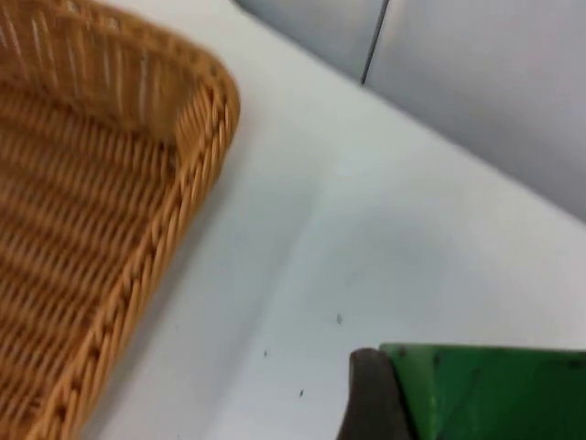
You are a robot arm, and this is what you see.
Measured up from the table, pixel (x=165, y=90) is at 4.5 cm.
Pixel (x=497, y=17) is 6.5 cm above the table.
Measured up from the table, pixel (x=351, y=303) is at 0.0 cm.
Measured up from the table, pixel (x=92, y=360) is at 6.3 cm.
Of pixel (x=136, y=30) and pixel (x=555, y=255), pixel (x=136, y=30) is higher.
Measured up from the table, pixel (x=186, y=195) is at 6.5 cm.
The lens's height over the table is 29.9 cm.
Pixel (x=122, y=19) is 6.9 cm above the table.
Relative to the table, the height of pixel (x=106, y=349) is 6.4 cm.
